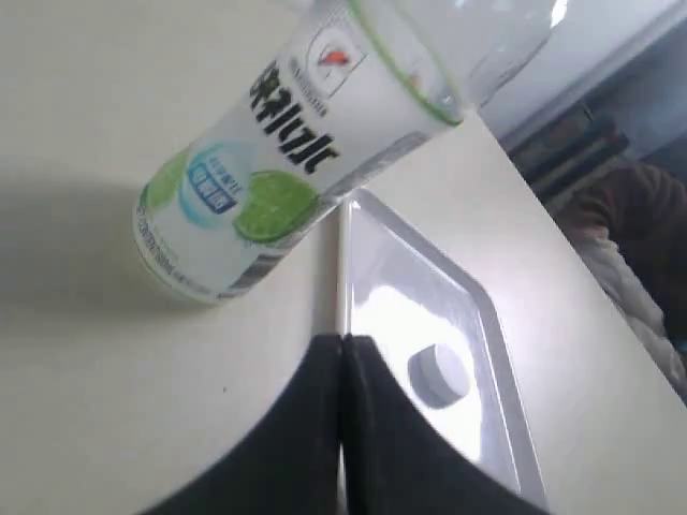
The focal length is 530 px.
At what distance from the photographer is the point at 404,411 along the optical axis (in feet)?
0.269

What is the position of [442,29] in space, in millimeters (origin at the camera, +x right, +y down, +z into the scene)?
(32, -64, 168)

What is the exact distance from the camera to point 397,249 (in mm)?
432

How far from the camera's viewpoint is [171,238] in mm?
222

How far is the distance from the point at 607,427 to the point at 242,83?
19.39 inches

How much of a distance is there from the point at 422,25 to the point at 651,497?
0.561m

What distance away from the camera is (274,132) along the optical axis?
0.192 m

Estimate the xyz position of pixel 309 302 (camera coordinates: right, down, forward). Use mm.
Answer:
(-19, 40, 307)

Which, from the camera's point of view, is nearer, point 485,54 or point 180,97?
point 485,54

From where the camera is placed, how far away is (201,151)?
214mm

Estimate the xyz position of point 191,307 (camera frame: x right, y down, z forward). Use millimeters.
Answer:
(-69, 34, 243)

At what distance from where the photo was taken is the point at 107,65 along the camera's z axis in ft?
0.970

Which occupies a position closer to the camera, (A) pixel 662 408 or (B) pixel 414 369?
(B) pixel 414 369

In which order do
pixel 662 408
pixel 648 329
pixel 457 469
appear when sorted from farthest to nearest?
pixel 648 329 > pixel 662 408 > pixel 457 469

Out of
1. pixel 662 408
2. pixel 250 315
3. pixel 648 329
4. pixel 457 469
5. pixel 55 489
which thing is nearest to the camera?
pixel 457 469

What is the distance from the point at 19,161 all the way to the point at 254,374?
0.136 meters

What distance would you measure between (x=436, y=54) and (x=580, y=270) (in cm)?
82.5

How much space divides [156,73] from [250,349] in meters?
0.183

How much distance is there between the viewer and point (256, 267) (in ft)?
0.754

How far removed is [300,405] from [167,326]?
0.526ft

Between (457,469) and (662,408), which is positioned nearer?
(457,469)

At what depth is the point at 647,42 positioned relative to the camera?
60.40 inches

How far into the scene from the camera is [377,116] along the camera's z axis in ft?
0.578
